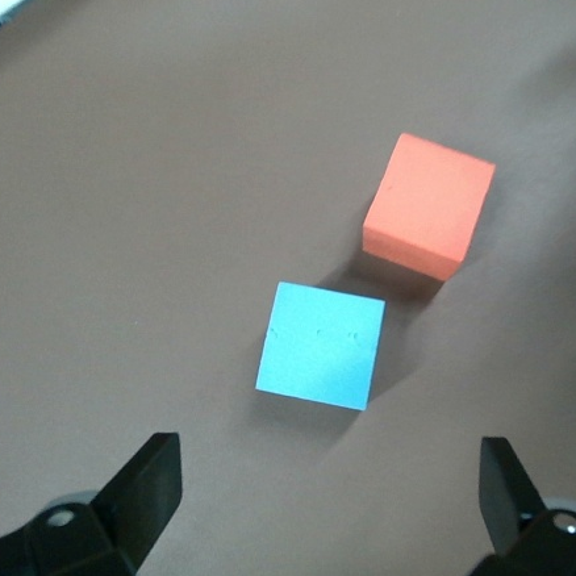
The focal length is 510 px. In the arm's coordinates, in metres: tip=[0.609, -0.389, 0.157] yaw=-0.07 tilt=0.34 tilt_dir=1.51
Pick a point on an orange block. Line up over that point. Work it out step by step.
Orange block: at (421, 218)
Spot straight below the gripper: (349, 432)
Error right in the image: about 0.045 m
Error up in the image: about 0.119 m
Image right, in the arm's axes = (cos(yaw), sin(yaw)) = (cos(-0.07), sin(-0.07)) = (0.998, -0.070)
Image up, in the arm's axes = (-sin(yaw), cos(yaw)) = (0.070, 0.998)
Move = error right * image right + error up * image up = 0.045 * (0.998, -0.070) + 0.119 * (0.070, 0.998) = (0.053, 0.116) m
Goal = tip + move = (0.609, -0.389) + (0.053, 0.116) = (0.662, -0.273) m
Distance to move = sqrt(0.053^2 + 0.116^2) = 0.128 m
Already lined up (within 0.02 m)? 0.128 >= 0.02, so no
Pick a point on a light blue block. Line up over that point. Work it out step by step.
Light blue block: at (322, 337)
Spot straight below the gripper: (349, 432)
Error right in the image: about -0.012 m
Error up in the image: about 0.053 m
Image right, in the arm's axes = (cos(yaw), sin(yaw)) = (cos(-0.07), sin(-0.07)) = (0.998, -0.070)
Image up, in the arm's axes = (-sin(yaw), cos(yaw)) = (0.070, 0.998)
Move = error right * image right + error up * image up = -0.012 * (0.998, -0.070) + 0.053 * (0.070, 0.998) = (-0.008, 0.054) m
Goal = tip + move = (0.609, -0.389) + (-0.008, 0.054) = (0.601, -0.335) m
Distance to move = sqrt((-0.008)^2 + 0.054^2) = 0.055 m
Already lined up (within 0.02 m)? 0.055 >= 0.02, so no
